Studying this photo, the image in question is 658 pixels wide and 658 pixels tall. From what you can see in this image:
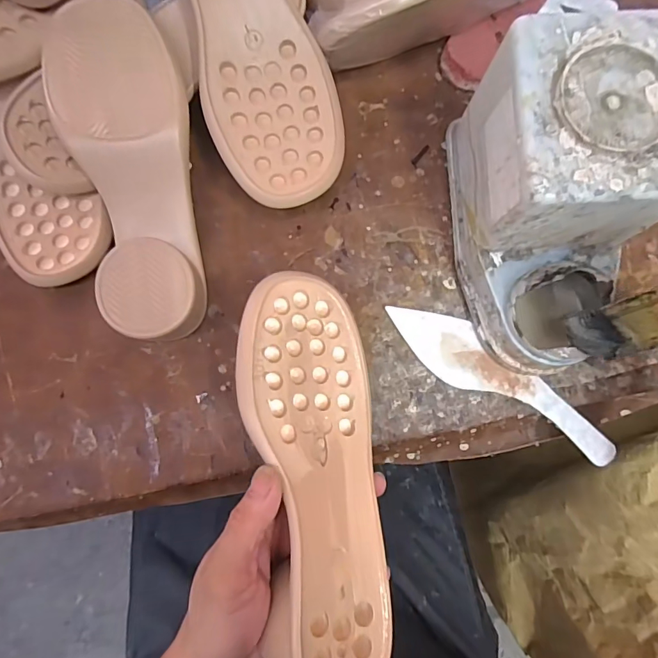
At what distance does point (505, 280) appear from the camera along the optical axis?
0.321 meters

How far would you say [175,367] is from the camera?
343mm

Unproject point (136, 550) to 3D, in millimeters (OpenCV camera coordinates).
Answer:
(-191, 219, 430)

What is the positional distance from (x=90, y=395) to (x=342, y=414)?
193mm

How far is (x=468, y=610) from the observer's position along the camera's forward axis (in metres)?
0.436

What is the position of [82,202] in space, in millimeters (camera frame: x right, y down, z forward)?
(-193, -98, 352)

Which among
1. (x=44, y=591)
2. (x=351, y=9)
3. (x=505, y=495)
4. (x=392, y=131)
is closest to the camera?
(x=351, y=9)

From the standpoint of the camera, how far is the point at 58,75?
30.8 centimetres

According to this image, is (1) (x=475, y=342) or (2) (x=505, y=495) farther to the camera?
(2) (x=505, y=495)

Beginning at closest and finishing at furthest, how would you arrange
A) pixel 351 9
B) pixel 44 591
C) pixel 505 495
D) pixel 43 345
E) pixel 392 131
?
pixel 351 9 < pixel 43 345 < pixel 392 131 < pixel 505 495 < pixel 44 591

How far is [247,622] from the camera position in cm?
22.8

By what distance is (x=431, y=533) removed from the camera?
46.8cm

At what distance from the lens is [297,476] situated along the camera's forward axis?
0.861ft

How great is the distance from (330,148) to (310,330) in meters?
0.132

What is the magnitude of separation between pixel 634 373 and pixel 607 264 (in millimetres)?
90

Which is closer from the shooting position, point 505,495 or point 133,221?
point 133,221

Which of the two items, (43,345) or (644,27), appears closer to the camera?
(644,27)

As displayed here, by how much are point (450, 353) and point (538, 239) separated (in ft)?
0.323

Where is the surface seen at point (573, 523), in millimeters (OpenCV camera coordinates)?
(275, 221, 510)

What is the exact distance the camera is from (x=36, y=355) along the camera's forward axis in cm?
34.2

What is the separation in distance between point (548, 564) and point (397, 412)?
14.78 inches

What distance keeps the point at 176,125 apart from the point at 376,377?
0.229m

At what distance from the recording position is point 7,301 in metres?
0.349
